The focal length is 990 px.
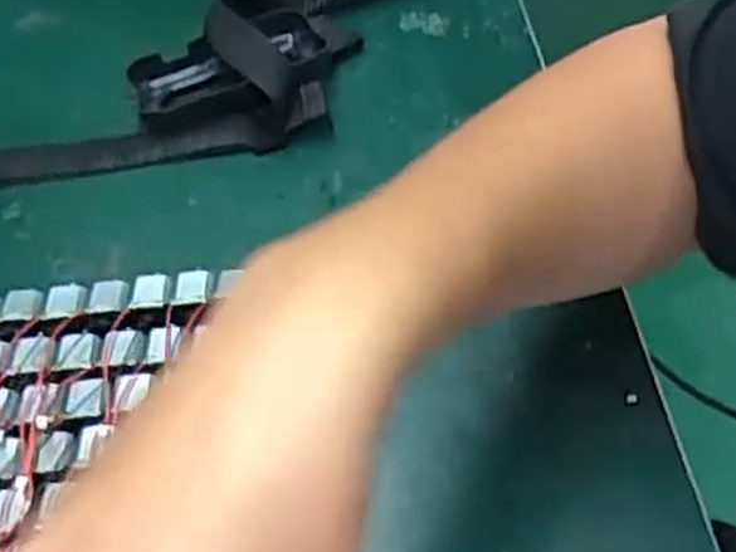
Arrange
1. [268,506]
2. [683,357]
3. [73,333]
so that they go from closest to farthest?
[268,506]
[73,333]
[683,357]

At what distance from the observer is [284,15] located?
58.0 cm

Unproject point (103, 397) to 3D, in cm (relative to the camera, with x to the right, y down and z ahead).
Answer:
(-11.2, 5.1, 44.2)

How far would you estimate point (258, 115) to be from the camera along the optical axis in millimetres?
543

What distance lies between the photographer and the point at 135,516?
0.24m

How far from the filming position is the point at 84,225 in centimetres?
52.9

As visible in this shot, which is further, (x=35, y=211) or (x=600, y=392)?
(x=35, y=211)

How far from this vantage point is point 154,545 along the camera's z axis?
0.24 meters

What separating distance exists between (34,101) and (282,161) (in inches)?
6.37

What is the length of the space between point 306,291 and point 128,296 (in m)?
0.23

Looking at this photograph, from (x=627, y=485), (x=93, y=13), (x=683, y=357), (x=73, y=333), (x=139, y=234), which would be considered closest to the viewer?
(x=627, y=485)

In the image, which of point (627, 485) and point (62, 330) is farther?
point (62, 330)

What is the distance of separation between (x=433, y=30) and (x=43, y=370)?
0.988 ft

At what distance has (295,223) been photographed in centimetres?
52.5

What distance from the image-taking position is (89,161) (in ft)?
1.82

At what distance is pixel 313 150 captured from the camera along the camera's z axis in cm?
53.5

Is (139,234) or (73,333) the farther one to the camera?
(139,234)

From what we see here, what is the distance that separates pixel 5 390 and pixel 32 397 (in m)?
0.01

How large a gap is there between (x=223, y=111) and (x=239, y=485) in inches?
13.40

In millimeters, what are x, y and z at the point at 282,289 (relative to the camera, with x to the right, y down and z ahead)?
(-23, 3, 269)

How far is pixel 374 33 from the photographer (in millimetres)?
604

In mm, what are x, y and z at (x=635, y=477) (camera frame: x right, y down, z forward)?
(114, 85, 419)

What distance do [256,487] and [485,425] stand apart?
204mm
